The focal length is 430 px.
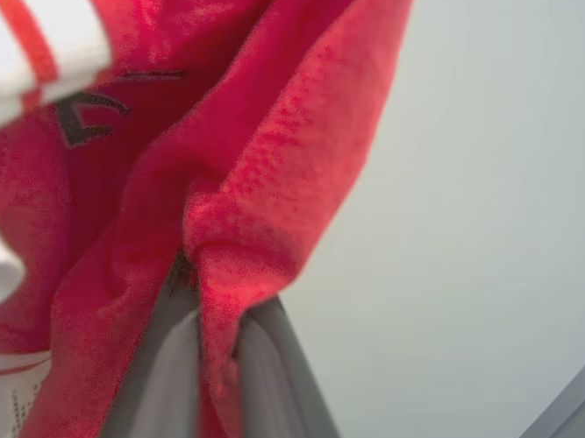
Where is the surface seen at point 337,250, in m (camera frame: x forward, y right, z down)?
(0.601, 0.057, 0.041)

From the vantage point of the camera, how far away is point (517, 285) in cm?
58.0

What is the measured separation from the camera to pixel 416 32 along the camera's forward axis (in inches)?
19.36

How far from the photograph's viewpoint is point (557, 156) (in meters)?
0.522

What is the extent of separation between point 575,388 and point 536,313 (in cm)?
11.8

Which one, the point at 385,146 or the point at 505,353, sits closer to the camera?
the point at 385,146

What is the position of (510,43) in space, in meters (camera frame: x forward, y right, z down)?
(0.485, 0.222, -0.183)

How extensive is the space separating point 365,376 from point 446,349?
0.118 meters

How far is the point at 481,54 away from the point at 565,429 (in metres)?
0.495

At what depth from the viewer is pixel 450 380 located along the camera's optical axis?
2.101 ft

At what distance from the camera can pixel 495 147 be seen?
0.528 metres

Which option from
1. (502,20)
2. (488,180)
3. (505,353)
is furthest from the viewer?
(505,353)

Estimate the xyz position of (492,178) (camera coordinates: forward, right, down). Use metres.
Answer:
(0.541, 0.224, -0.047)

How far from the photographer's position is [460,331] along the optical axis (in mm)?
613

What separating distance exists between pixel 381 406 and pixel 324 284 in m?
0.208

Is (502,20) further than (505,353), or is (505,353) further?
(505,353)

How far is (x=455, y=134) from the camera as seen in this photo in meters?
0.528

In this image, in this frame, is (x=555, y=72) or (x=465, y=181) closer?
(x=555, y=72)

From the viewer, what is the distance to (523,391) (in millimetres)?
627

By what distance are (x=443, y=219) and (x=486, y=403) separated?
26.9 cm

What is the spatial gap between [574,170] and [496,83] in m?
0.127

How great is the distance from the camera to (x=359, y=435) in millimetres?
700

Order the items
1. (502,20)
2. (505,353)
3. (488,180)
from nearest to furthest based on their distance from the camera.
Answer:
(502,20)
(488,180)
(505,353)
